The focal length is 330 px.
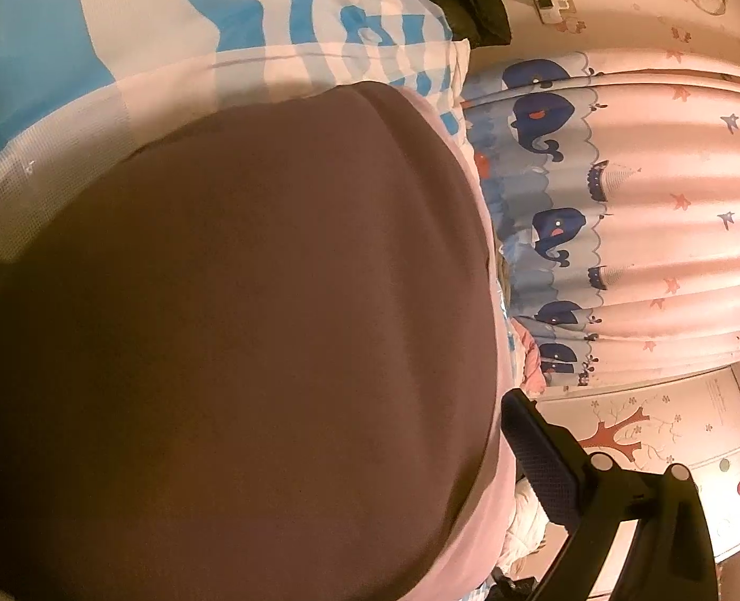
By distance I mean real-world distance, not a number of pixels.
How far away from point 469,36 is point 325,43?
1.822 feet

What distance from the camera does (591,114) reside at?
0.70 metres

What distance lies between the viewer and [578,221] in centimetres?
94.2

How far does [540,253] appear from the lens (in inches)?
42.17

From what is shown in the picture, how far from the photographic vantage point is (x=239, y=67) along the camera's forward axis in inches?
4.70

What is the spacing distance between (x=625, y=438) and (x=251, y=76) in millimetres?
2204

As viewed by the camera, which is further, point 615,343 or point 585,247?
point 615,343

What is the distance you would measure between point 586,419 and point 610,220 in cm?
130.1

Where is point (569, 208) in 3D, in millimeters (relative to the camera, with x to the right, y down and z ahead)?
(676, -309, 927)

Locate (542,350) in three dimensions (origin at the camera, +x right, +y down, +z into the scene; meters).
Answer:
(0.890, 0.259, 1.501)

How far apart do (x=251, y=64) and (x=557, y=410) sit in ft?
7.09

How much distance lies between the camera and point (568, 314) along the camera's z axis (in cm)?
124.5

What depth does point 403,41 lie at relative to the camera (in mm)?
347

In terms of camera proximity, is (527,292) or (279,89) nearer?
(279,89)

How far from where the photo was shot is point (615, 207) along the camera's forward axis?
2.865ft

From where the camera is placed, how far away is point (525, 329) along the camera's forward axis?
1.44 metres

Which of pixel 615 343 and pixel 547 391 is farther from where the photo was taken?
pixel 547 391
